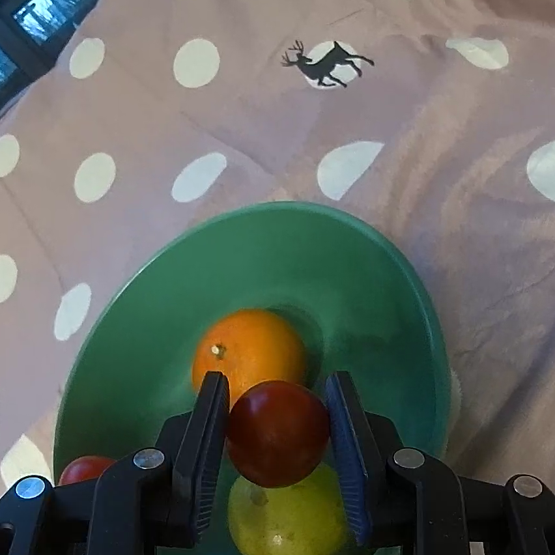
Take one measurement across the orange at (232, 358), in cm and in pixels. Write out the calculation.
True size ≈ 5.9 cm
Opposite edges: (192, 372), (299, 337)
Size in the image = sqrt((299 - 192)^2 + (372 - 337)^2) = 113 px
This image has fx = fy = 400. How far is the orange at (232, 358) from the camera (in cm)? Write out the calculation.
Distance from the camera = focal length * true size / size in the image = 400 * 5.9 / 113 = 20.9 cm
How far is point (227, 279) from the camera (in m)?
0.23
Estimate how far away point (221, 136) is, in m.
0.42
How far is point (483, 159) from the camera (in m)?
0.25
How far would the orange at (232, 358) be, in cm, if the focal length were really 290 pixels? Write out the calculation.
Distance from the camera = focal length * true size / size in the image = 290 * 5.9 / 113 = 15.1 cm
